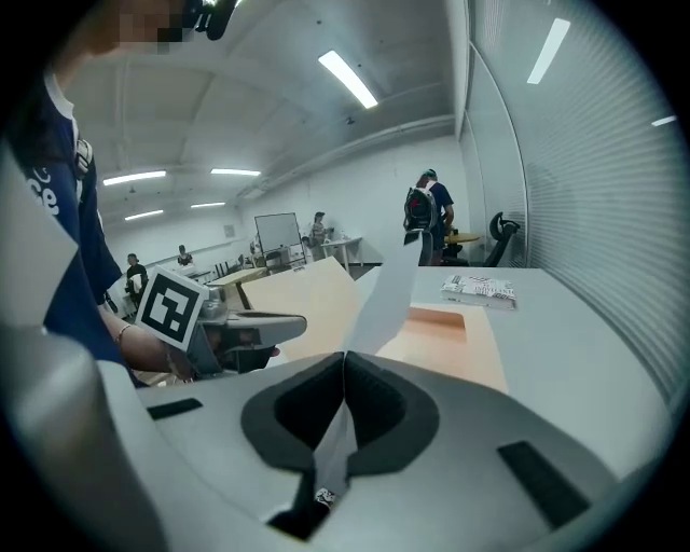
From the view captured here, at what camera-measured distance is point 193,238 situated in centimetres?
450.3

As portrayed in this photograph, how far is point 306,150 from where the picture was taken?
11.161 ft

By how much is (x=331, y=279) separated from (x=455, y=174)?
341.7 centimetres

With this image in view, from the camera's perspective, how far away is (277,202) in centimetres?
511.0

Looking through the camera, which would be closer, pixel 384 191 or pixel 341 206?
pixel 384 191

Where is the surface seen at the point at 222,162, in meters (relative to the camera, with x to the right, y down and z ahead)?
(-3.196, -2.935, 3.184)

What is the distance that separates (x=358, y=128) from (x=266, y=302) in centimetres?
404.0

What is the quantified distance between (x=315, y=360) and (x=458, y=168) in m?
3.69

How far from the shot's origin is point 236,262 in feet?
19.23

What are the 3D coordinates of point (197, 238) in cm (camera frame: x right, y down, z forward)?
(-526.3, -126.3, 462.6)

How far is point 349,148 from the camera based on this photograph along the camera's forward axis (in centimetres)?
300.2

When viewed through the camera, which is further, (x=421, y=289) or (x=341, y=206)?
(x=341, y=206)

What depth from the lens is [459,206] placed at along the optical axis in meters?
2.53

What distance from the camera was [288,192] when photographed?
15.528ft

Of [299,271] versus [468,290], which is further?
[468,290]

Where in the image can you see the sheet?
[384,298]

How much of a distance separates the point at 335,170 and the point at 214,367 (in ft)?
14.87

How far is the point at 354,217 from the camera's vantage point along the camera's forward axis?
3.87 m
